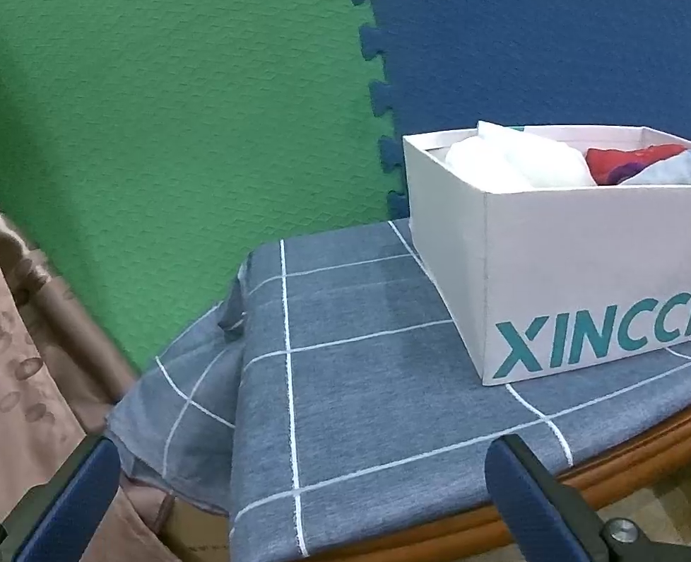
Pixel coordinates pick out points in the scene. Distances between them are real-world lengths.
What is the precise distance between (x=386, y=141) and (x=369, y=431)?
40.8 cm

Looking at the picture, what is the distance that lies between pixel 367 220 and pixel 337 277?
20.2cm

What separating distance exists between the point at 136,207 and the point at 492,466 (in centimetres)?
55.7

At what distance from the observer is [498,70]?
0.493 meters

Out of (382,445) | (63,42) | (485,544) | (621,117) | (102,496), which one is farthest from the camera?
(621,117)

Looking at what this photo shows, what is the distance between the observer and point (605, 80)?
1.632 feet

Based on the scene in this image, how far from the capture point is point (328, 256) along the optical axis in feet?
1.423

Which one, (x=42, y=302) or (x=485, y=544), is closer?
(x=485, y=544)

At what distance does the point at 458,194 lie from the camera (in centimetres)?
23.0

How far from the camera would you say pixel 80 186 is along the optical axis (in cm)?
51.5

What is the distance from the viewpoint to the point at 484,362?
0.231 m

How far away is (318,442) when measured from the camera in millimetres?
213

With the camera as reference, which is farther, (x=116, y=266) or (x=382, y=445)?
(x=116, y=266)

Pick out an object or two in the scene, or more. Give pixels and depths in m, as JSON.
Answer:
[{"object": "blue checked cloth", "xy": [348, 370], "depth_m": 0.270}, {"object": "wooden counter", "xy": [447, 539], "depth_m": 0.167}, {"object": "white XINCCI box", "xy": [599, 249], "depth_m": 0.201}]

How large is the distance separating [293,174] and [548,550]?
0.517 meters

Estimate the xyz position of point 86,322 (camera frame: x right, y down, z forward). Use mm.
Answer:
(-373, 55, 549)

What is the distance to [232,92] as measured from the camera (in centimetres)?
49.0

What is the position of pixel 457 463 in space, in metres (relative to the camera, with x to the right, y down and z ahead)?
(0.052, 0.081, 0.181)
